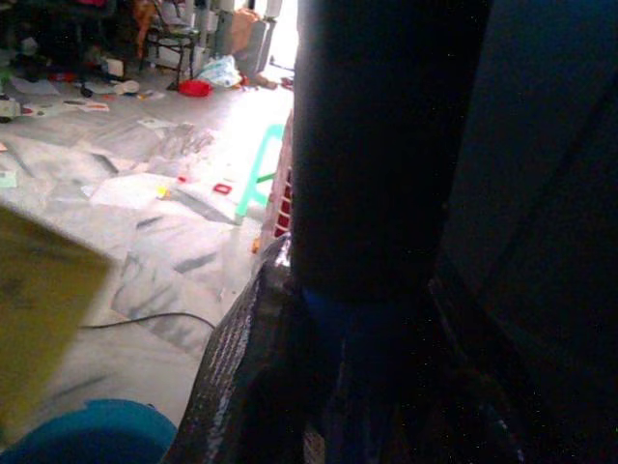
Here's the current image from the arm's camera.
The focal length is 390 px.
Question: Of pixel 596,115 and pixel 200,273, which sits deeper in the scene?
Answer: Pixel 200,273

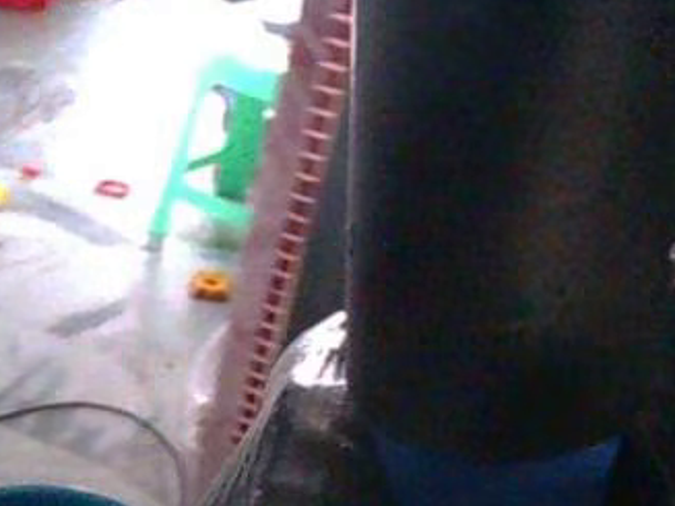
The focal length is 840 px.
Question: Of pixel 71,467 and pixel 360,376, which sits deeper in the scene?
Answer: Pixel 71,467

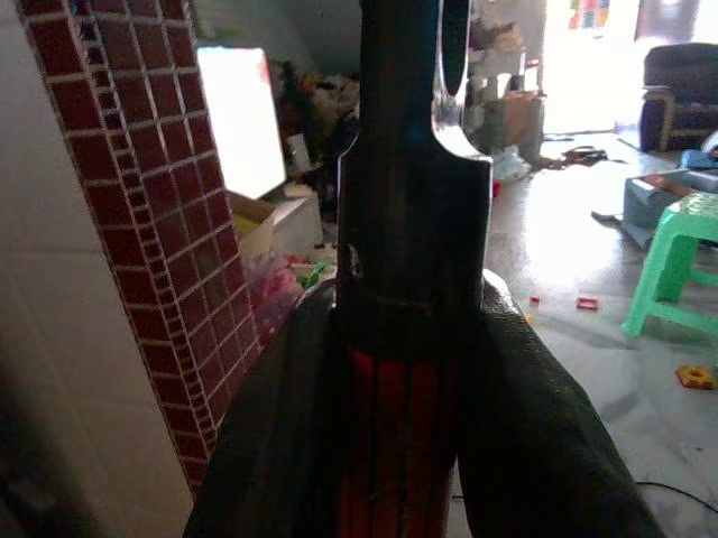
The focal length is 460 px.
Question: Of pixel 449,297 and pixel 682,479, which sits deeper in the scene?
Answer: Pixel 682,479

